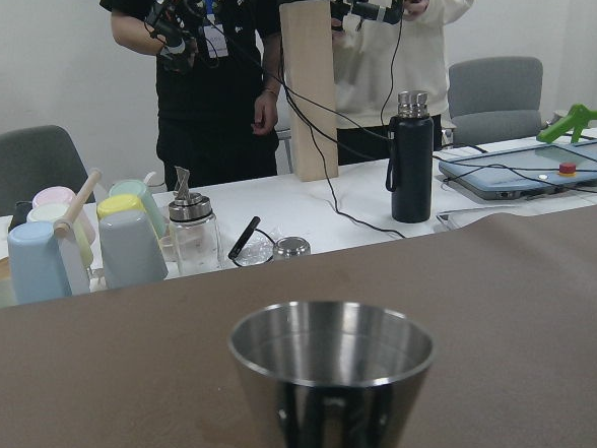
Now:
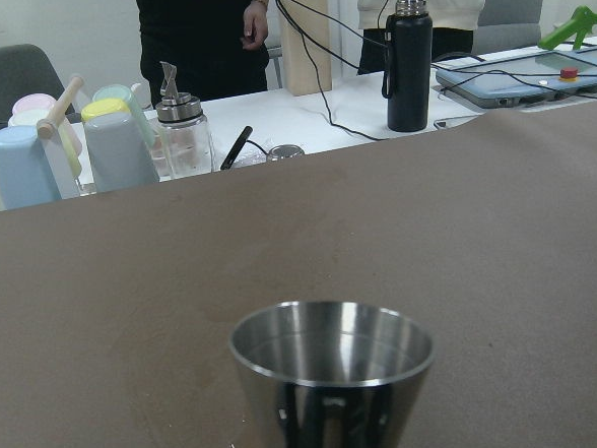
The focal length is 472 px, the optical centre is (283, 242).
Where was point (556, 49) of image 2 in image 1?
[555, 142]
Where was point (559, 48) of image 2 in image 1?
[558, 141]
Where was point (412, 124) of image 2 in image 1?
[416, 215]
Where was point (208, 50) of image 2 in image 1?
[222, 135]
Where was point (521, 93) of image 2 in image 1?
[522, 187]
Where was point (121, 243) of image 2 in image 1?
[126, 347]
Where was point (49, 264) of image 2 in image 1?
[54, 369]
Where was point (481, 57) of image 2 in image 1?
[482, 147]
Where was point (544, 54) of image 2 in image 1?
[543, 147]
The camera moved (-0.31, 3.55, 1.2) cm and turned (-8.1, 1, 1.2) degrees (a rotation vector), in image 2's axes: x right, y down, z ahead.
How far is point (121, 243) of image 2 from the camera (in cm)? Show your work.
In image 1: (126, 347)
Lens distortion: small
Corrected for the turn = (126, 347) rotated by (8.1, -1, -1.2) degrees = (122, 282)
Disparity in y = 282 - 243 = 39 px
Pixels from centre = 282 - 242 = 40 px
Depth = (focal length * move down - pixels from centre * move ahead) / disparity = (472 * 3.55 - 40 * 1.2) / 39 = (1675.6 - 48) / 39 = 1627.6 / 39 = 41.7 cm
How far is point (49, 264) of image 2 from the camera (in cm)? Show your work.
In image 1: (54, 369)
Lens distortion: small
Corrected for the turn = (54, 369) rotated by (8.1, -1, -1.2) degrees = (52, 305)
Disparity in y = 305 - 264 = 41 px
Pixels from centre = 305 - 242 = 63 px
Depth = (focal length * move down - pixels from centre * move ahead) / disparity = (472 * 3.55 - 63 * 1.2) / 41 = (1675.6 - 75.6) / 41 = 1600 / 41 = 39.0 cm
